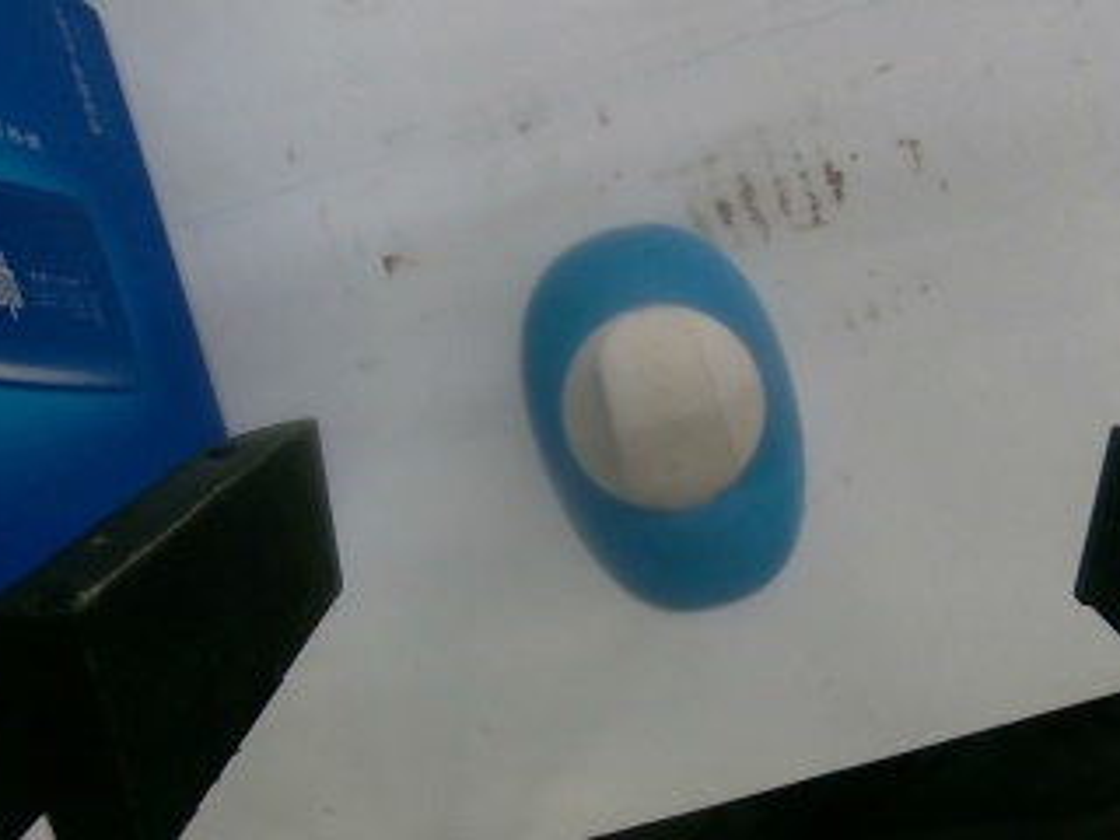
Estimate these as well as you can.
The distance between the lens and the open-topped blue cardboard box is 0.212 m.
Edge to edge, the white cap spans 0.032 m.
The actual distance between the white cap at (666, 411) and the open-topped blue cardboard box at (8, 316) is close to 0.206 m.
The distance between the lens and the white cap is 0.115 m.
